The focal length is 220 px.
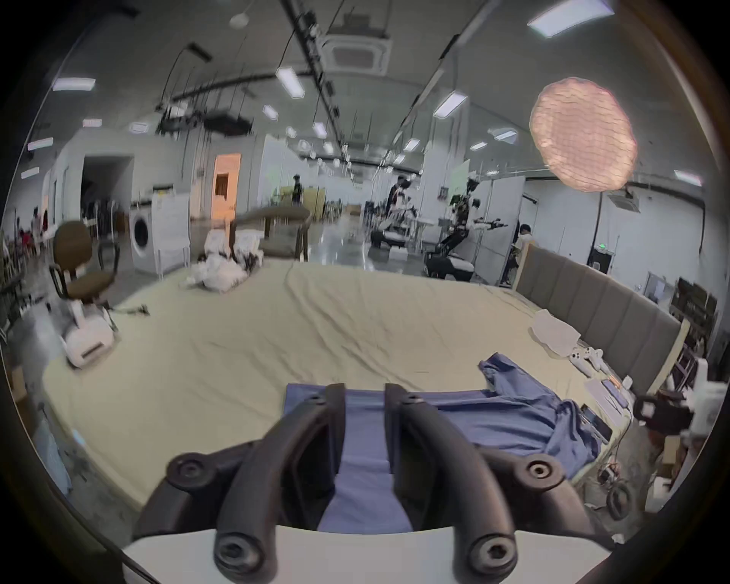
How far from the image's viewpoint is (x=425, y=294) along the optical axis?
3.123ft

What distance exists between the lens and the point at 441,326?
27.15 inches

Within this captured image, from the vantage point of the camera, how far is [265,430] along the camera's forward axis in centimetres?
27.0

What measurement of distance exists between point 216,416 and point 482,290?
4.330 feet

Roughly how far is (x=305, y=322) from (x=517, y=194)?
323.6 centimetres

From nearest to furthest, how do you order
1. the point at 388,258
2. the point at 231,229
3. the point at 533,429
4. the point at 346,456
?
the point at 346,456, the point at 533,429, the point at 231,229, the point at 388,258

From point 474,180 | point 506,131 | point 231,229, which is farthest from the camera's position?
point 506,131

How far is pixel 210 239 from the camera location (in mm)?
855

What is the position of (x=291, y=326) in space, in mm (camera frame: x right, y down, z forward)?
(-201, 91, 558)

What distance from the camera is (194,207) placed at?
5364mm

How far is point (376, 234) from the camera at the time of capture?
13.990ft

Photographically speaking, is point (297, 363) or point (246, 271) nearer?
point (297, 363)

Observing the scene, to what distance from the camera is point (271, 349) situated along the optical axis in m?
0.46

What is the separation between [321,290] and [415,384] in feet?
1.70

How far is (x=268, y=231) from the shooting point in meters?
1.77

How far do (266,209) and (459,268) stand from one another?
2.41 metres

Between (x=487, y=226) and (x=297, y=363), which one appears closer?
(x=297, y=363)

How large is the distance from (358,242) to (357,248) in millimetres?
639

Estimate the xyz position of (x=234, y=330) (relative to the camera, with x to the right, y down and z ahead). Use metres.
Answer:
(-0.339, 0.099, 0.489)

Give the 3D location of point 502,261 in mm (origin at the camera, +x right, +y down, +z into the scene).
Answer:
(1997, -445, 2711)

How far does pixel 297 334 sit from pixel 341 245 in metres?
3.96

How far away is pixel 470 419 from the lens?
342 mm

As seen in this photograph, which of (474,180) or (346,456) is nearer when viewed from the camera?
(346,456)
